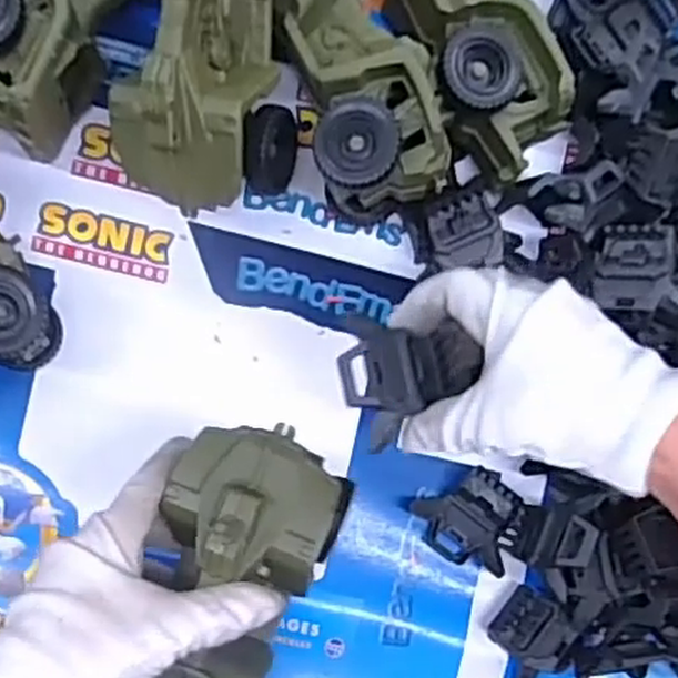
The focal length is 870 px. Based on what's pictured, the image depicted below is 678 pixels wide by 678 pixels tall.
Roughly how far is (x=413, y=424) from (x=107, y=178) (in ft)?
0.822

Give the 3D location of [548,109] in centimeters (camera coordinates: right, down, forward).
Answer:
(11.4, -11.9, 52.6)

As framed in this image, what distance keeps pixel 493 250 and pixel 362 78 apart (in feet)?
0.407

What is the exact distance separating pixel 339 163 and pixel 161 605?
0.243 meters

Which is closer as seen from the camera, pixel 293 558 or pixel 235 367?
pixel 293 558

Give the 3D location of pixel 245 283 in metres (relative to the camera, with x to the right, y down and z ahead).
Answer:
(-0.057, -0.029, 0.543)

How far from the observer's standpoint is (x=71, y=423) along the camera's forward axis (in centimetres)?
51.7

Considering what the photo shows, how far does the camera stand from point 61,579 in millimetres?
370

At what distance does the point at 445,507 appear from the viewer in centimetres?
52.7

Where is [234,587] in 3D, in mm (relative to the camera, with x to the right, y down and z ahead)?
(-48, 115, 386)

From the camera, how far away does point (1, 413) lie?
51.0 cm

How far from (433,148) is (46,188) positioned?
22.6 cm

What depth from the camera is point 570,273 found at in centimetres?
54.3

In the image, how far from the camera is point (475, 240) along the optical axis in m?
0.539

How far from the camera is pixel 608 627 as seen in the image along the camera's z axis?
0.510 meters

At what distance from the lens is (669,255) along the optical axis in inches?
20.10

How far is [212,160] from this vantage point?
476 mm

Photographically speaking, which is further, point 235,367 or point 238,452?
point 235,367

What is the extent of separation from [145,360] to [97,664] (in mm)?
222

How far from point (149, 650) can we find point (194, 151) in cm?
25.6
